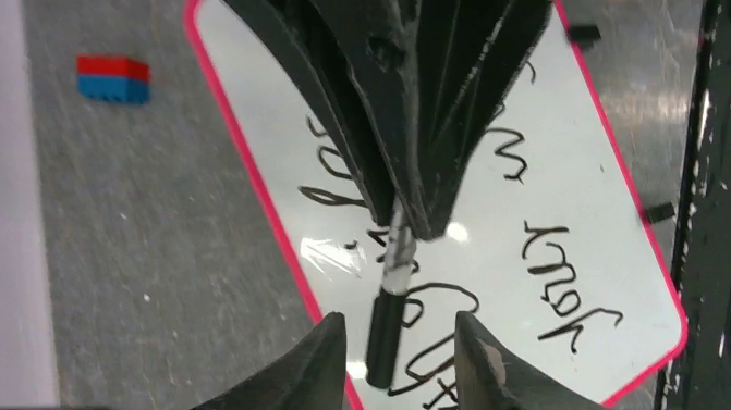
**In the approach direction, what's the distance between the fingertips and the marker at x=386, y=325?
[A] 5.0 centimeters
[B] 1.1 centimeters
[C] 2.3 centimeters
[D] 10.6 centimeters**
[B] 1.1 centimeters

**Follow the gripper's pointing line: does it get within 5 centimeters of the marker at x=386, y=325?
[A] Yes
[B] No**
[A] Yes

